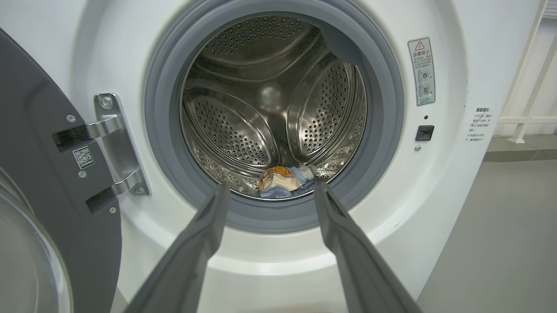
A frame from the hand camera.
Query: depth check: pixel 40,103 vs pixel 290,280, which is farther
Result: Between pixel 40,103 and pixel 290,280, the object deeper in the scene is pixel 290,280.
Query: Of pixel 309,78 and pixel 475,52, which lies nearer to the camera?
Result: Of the two, pixel 309,78 and pixel 475,52, the one nearest the camera is pixel 475,52.
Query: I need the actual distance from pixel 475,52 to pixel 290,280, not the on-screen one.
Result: The distance separating pixel 475,52 and pixel 290,280 is roughly 407 mm.
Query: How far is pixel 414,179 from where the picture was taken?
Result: The distance between the lens and pixel 414,179 is 312 mm.
